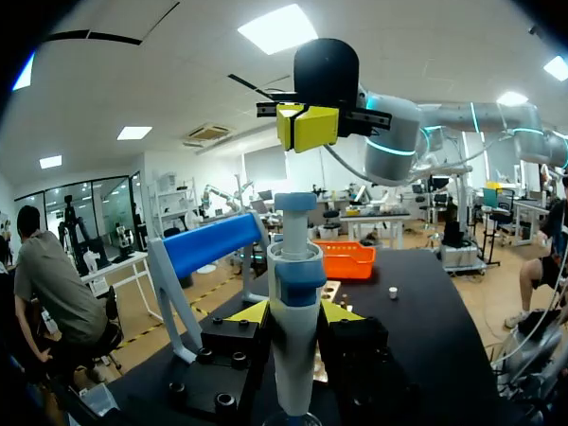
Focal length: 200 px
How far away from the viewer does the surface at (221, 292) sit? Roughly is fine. Roughly 220 cm
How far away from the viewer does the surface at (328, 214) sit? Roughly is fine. Roughly 363 cm
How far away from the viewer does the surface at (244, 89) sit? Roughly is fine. Roughly 247 cm
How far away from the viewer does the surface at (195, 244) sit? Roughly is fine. Roughly 33 cm
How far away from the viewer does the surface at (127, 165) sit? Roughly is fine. Roughly 433 cm
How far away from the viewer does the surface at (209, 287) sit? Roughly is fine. Roughly 235 cm
